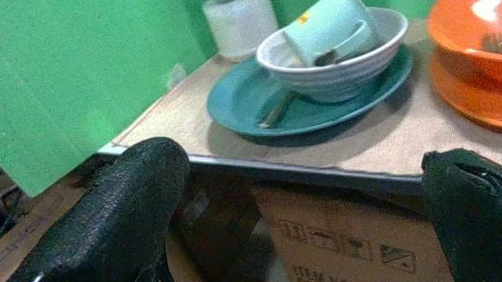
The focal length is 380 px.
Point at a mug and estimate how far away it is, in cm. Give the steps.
Location: (338, 24)
Endpoints: (296, 53), (366, 9)
Apparent size = √((366 − 296)² + (53 − 9)²) = 83 px
Physical size ≈ 7.9 cm
Depth = focal length × physical size ÷ apparent size = 380 × 7.9 ÷ 83 = 36.2 cm
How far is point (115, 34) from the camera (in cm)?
49.2
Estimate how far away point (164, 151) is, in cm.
8.9
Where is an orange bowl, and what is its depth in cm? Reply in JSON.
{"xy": [471, 19], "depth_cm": 38.8}
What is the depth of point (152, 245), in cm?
7.8
